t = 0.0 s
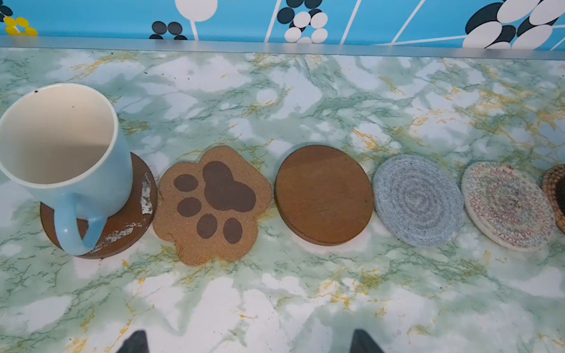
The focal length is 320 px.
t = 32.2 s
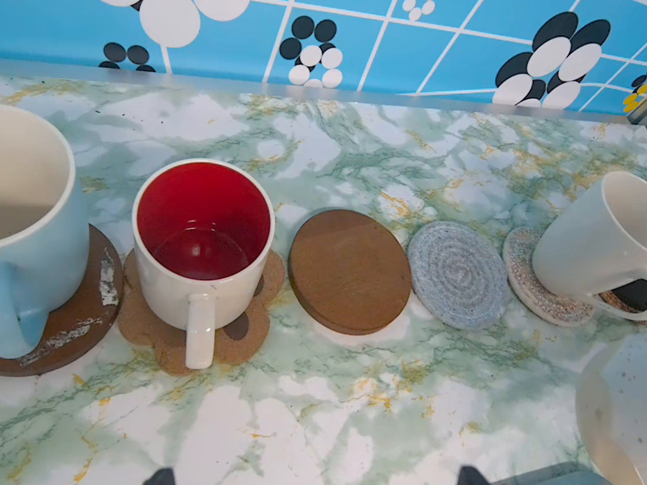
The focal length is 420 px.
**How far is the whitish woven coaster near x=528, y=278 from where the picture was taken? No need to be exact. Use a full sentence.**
In camera coordinates, the whitish woven coaster near x=528, y=278 has a depth of 43 cm.

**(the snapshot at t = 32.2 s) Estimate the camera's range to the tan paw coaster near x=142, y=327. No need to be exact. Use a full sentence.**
The tan paw coaster near x=142, y=327 appears at a camera distance of 30 cm.

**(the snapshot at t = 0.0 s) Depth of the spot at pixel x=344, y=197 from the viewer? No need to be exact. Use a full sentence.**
The spot at pixel x=344, y=197 lies at roughly 37 cm from the camera.

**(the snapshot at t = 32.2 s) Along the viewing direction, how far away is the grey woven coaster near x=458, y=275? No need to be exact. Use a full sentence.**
The camera is separated from the grey woven coaster near x=458, y=275 by 40 cm.

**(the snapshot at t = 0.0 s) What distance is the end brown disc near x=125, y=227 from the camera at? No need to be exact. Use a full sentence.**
In camera coordinates, the end brown disc near x=125, y=227 has a depth of 30 cm.

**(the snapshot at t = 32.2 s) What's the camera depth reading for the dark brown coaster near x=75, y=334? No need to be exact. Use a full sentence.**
From where the picture was taken, the dark brown coaster near x=75, y=334 is about 28 cm away.

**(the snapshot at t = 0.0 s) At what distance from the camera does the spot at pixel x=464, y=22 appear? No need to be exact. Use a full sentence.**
The spot at pixel x=464, y=22 lies at roughly 53 cm from the camera.

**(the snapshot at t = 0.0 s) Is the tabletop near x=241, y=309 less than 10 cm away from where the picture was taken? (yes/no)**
no

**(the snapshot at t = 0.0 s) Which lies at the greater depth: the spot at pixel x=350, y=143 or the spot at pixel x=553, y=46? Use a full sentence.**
Between the spot at pixel x=350, y=143 and the spot at pixel x=553, y=46, the more distant from the lens is the spot at pixel x=553, y=46.

